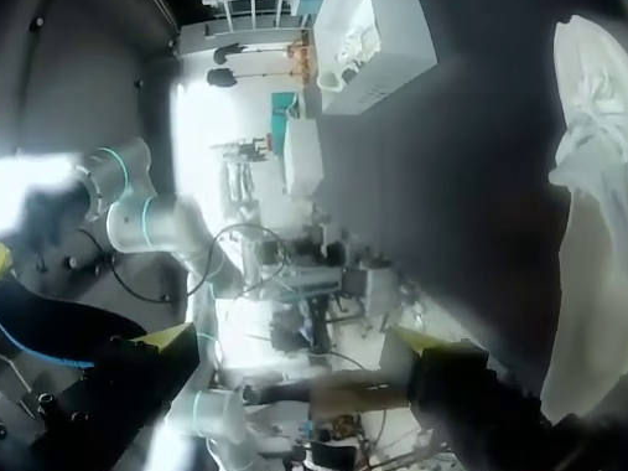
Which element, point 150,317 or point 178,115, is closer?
point 150,317

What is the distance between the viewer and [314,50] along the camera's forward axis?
377.8 cm

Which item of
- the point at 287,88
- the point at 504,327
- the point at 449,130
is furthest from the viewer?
the point at 287,88

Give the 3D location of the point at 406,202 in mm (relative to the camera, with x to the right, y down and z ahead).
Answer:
(185, -65, 494)

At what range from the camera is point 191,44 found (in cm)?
363.8

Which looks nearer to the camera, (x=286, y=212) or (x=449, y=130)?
(x=449, y=130)

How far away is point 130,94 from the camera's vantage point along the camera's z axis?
294.7cm

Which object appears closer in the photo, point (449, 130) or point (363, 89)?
point (449, 130)

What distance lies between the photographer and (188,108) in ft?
12.683

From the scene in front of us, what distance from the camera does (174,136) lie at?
151.94 inches

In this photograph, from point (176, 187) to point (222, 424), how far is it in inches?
171.22

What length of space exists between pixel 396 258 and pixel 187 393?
567 millimetres

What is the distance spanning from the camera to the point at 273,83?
4.113 m

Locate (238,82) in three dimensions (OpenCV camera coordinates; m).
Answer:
(-1.306, -2.755, 3.978)

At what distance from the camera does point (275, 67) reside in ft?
13.408

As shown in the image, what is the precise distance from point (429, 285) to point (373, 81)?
384mm

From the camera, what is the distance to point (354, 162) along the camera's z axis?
0.761 m

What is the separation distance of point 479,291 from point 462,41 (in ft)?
1.123

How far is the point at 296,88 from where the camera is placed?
4254 mm

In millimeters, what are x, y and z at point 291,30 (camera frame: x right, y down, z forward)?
(-342, -3983, 3927)

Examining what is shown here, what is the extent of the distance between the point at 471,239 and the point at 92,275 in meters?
3.381

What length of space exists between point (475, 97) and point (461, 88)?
3.0cm

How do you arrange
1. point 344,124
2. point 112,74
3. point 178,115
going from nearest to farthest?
point 344,124 → point 112,74 → point 178,115
